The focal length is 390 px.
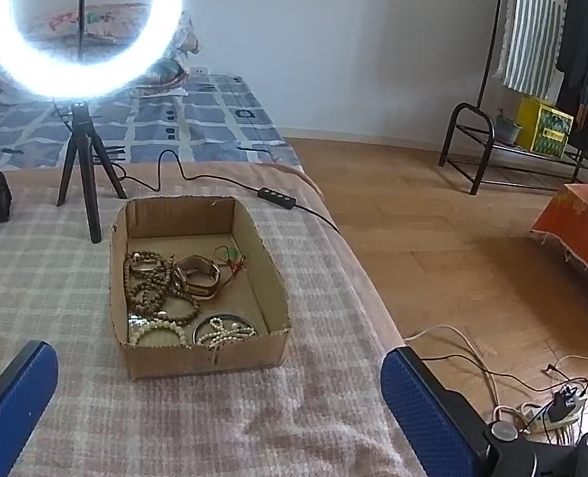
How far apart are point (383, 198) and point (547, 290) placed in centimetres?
76.1

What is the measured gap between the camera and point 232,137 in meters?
0.989

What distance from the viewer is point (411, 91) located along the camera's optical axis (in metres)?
1.989

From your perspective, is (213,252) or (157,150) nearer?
(213,252)

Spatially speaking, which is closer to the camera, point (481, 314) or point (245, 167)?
point (245, 167)

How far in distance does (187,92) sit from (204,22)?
486 mm

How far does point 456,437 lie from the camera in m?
0.072

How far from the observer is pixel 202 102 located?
1.242 m

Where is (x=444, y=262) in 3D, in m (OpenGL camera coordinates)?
(0.511, -0.080, -1.245)

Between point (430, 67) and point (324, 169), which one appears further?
point (430, 67)

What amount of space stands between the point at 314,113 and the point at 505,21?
3.741ft

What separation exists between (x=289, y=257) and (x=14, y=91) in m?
1.163

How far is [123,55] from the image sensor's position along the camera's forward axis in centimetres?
43.9

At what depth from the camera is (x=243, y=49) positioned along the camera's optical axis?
1.662 meters

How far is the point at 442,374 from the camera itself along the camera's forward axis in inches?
33.15

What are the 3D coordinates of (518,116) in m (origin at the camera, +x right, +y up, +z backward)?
(1.291, 0.652, -1.856)

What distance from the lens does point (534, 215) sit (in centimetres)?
174.5
